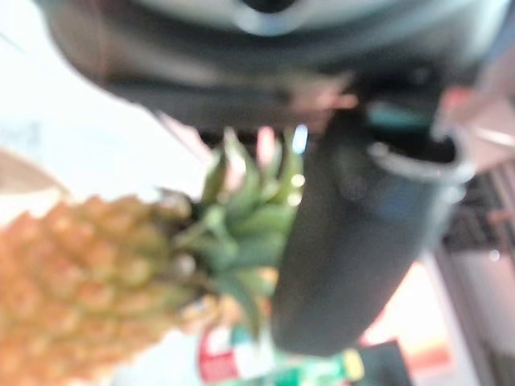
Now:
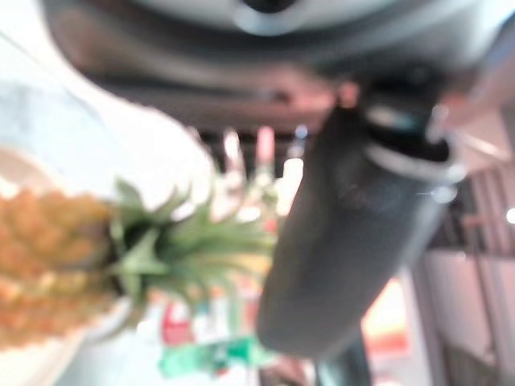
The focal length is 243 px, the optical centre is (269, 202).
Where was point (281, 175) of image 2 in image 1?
hidden
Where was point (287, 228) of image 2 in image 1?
moved
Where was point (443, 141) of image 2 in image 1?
on the gripper
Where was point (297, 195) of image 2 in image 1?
moved
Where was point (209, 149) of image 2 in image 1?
on the gripper
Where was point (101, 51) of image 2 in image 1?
on the gripper
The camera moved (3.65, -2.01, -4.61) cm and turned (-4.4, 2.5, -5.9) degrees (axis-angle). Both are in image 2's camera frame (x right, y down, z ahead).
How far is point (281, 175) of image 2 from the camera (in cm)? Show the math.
Same point in image 1: hidden, so can't triangulate
Estimated depth: about 22.1 cm
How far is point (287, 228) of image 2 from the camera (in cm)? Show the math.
Same point in image 1: it moved, so can't triangulate
Estimated depth: about 6.7 cm
